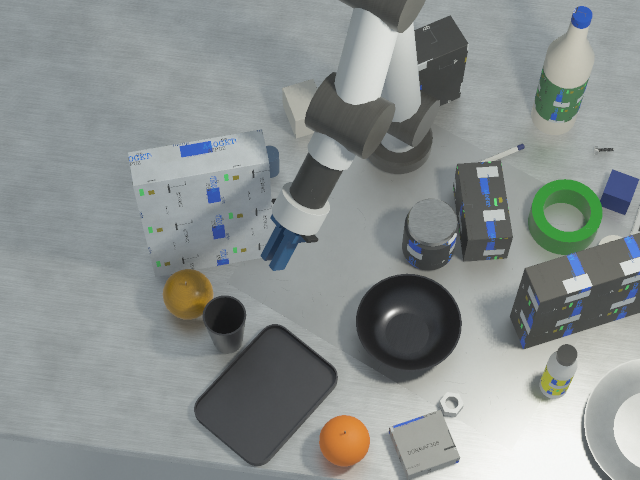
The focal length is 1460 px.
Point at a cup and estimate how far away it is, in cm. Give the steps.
Position in the image: (225, 323)
Edges: (205, 324), (244, 324)
Apparent span = 244 - 205 = 39 px
True span ≈ 6.3 cm
Depth = focal length × true span / apparent span = 1460 × 6.3 / 39 = 235.8 cm
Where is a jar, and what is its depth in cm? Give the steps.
Position in the image: (430, 234)
Edges: (404, 231), (456, 237)
Apparent span = √((456 - 404)² + (237 - 231)²) = 52 px
True span ≈ 8.1 cm
Depth = focal length × true span / apparent span = 1460 × 8.1 / 52 = 227.4 cm
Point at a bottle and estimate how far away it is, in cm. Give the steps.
Position in the image: (559, 372)
Edges: (546, 365), (573, 376)
Apparent span = √((573 - 546)² + (376 - 365)²) = 29 px
True span ≈ 4.2 cm
Depth = focal length × true span / apparent span = 1460 × 4.2 / 29 = 211.4 cm
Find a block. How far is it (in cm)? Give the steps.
Position in the image: (619, 192)
Edges: (612, 209), (625, 174)
Apparent span = √((625 - 612)² + (209 - 174)²) = 37 px
True span ≈ 6.2 cm
Depth = focal length × true span / apparent span = 1460 × 6.2 / 37 = 244.6 cm
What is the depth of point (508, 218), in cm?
229.4
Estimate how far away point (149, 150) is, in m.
2.08
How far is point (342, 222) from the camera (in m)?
2.38
